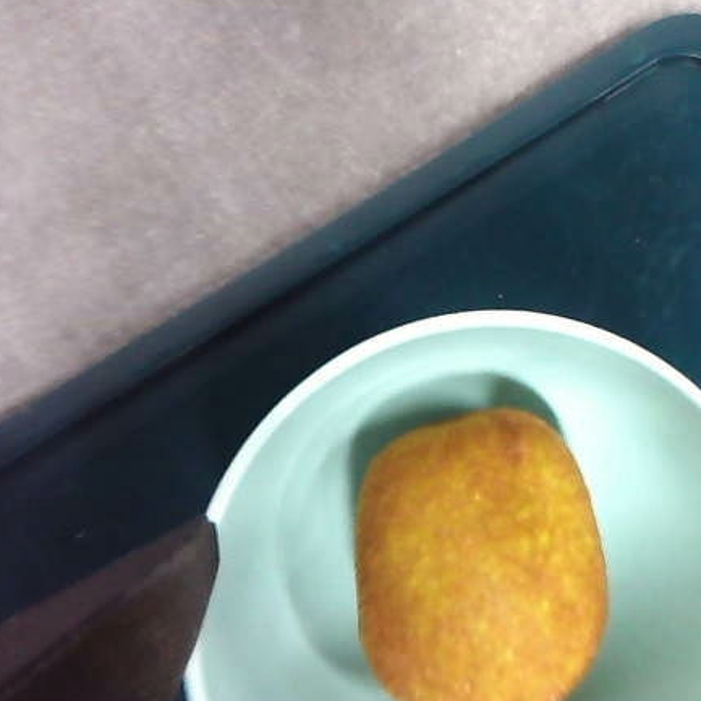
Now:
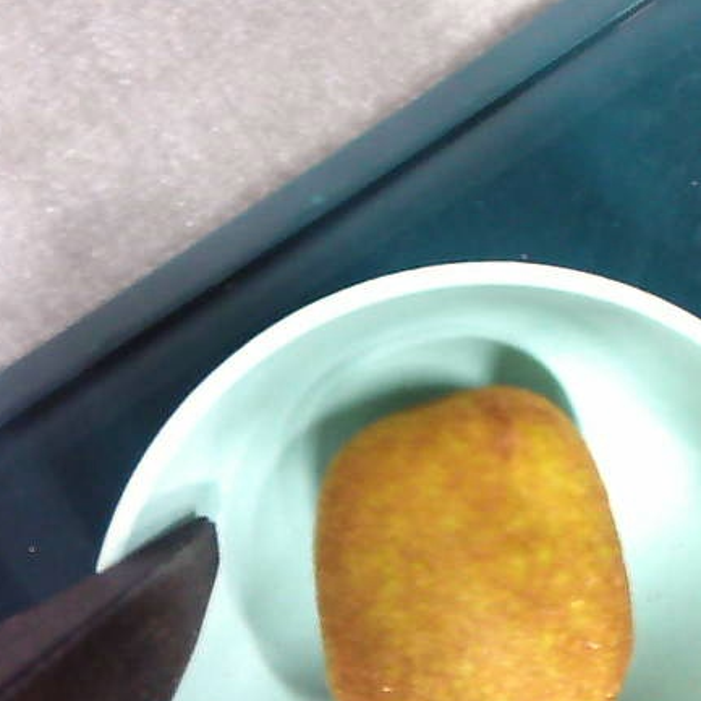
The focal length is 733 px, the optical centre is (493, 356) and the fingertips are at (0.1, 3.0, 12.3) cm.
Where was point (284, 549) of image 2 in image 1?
[324, 535]
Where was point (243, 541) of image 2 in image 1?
[293, 529]
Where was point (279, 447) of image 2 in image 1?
[323, 456]
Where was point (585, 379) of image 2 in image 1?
[569, 401]
